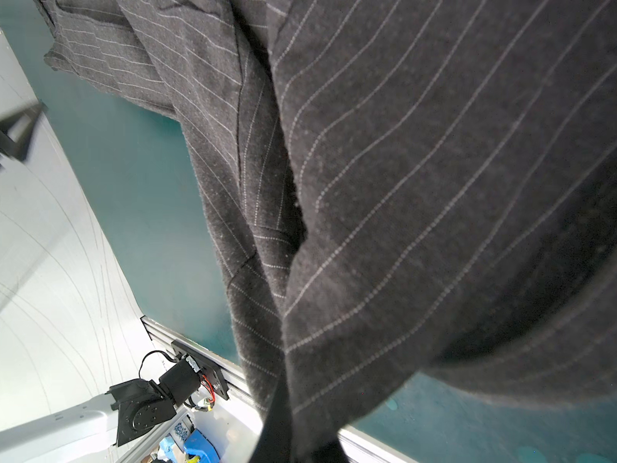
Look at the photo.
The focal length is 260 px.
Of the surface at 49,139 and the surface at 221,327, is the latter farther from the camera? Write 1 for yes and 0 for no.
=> 0
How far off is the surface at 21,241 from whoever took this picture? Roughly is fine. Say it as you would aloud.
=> Fifty-four centimetres
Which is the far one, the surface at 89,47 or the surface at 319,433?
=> The surface at 89,47
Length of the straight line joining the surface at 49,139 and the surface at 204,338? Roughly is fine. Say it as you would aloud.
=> Fifty-eight centimetres
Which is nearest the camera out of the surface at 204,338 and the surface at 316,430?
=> The surface at 316,430
